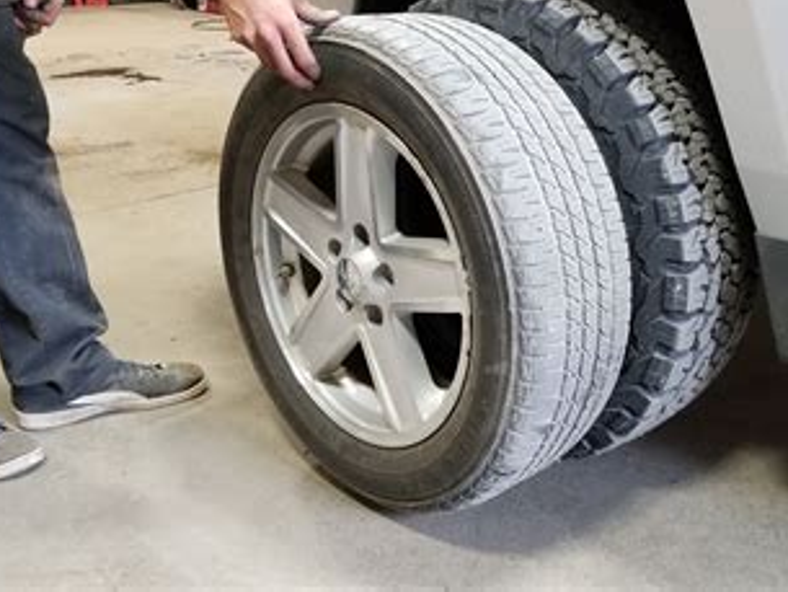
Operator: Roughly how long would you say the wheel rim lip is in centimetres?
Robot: Approximately 49 centimeters.
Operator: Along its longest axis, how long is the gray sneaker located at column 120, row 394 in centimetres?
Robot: My estimate is 31 centimeters.
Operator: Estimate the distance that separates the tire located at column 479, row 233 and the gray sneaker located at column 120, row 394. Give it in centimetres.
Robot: That's roughly 93 centimeters.
